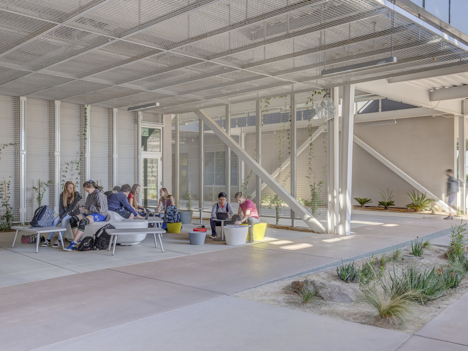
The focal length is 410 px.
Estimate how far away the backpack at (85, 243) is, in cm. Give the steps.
Endpoints: (77, 248), (93, 248)
Physical size ≈ 27.9 cm
Apparent size = 93 - 77 = 16 px
Distance = focal length × physical size / apparent size = 410 × 27.9 / 16 = 714.9 cm
